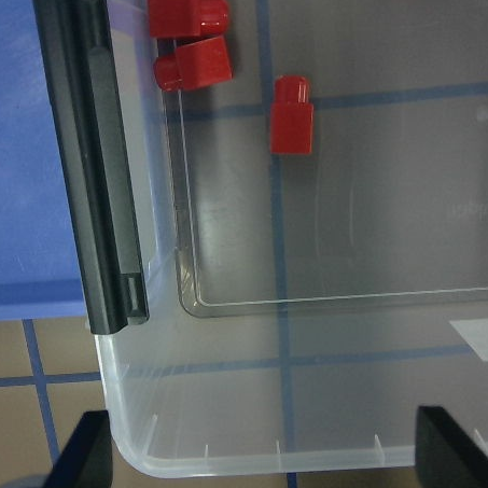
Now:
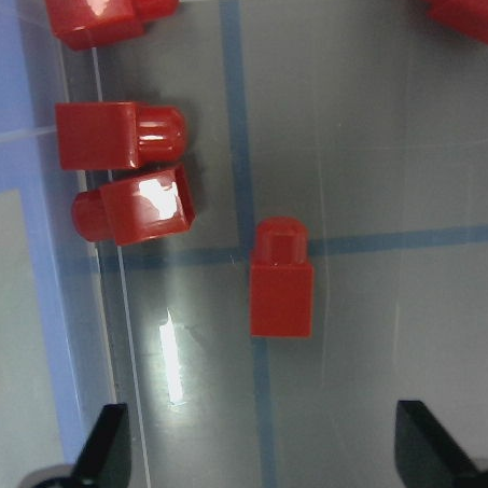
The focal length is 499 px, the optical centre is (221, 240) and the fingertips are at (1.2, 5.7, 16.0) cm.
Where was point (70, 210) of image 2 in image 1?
[151, 69]
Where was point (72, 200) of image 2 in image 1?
[154, 62]
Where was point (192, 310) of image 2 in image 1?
[228, 148]
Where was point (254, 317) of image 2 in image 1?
[273, 139]
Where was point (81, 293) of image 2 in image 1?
[155, 133]
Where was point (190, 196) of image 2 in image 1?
[231, 60]
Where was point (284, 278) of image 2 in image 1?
[294, 112]
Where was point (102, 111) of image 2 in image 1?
out of view
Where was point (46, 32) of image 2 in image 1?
out of view
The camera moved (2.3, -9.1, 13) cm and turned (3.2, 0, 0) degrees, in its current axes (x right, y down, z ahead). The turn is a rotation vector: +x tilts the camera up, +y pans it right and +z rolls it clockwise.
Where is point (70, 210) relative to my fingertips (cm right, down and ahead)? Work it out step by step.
Match in image 1: (151, 69)
Lens distortion: small
With the camera's turn undone = (151, 69) rotated by (-3.2, 0, 0) degrees = (152, 100)
Disparity in y = 100 − 210 = -110 px
Pixels from centre = 100 − 240 = -140 px
Depth = (focal length × move down − pixels from centre × move ahead) ÷ disparity = (499 × (-9.1) − (-140) × 13) ÷ (-110) = (-4540.9 − (-1820)) ÷ (-110) = -2720.9 ÷ (-110) = 24.7 cm
Right of the camera = (x − centre x) × depth ÷ focal length = (70 − 221) × 24.7 ÷ 499 = -7.5 cm
Down from the camera = (y − centre y) × depth ÷ focal length = (210 − 240) × 24.7 ÷ 499 = -1.5 cm
Offset = (right, down, depth) − fingertips = (-7.5, -1.5, 24.7) − (1.2, 5.7, 16.0) = (-8.7, -7.2, 8.7) cm
Would the fingertips close on that exact spot? no
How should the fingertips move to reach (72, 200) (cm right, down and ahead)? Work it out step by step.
Match in image 1: (154, 62)
Lens distortion: small
With the camera's turn undone = (154, 62) rotated by (-3.2, 0, 0) degrees = (155, 93)
Disparity in y = 93 − 200 = -107 px
Pixels from centre = 93 − 240 = -147 px
Depth = (focal length × move down − pixels from centre × move ahead) ÷ disparity = (499 × (-9.1) − (-147) × 13) ÷ (-107) = (-4540.9 − (-1911)) ÷ (-107) = -2629.9 ÷ (-107) = 24.6 cm
Right of the camera = (x − centre x) × depth ÷ focal length = (72 − 221) × 24.6 ÷ 499 = -7.3 cm
Down from the camera = (y − centre y) × depth ÷ focal length = (200 − 240) × 24.6 ÷ 499 = -2.0 cm
Offset = (right, down, depth) − fingertips = (-7.3, -2.0, 24.6) − (1.2, 5.7, 16.0) = (-8.5, -7.7, 8.6) cm
Would the fingertips close on that exact spot? no
